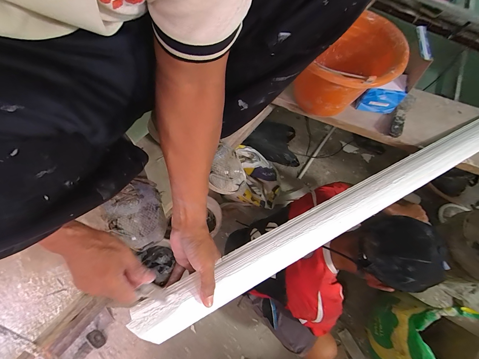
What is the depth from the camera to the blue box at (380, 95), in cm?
58.0
